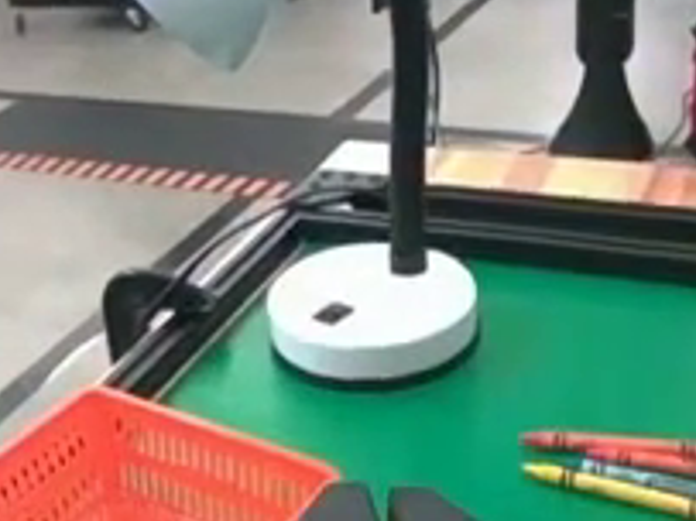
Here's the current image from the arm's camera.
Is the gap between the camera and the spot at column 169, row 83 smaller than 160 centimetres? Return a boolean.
False
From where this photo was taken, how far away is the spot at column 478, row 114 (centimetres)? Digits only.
324.7
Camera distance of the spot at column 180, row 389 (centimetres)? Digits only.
63.8
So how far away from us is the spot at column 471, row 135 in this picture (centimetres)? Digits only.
312.9
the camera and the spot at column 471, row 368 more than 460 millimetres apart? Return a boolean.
True
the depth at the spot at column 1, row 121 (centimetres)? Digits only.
367.6
